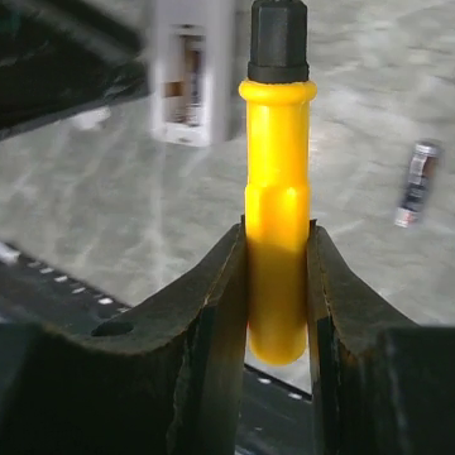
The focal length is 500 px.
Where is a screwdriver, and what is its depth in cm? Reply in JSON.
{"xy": [277, 89], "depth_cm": 11.5}
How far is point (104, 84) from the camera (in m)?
0.189
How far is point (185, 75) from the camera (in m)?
0.252
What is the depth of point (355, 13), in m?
0.236
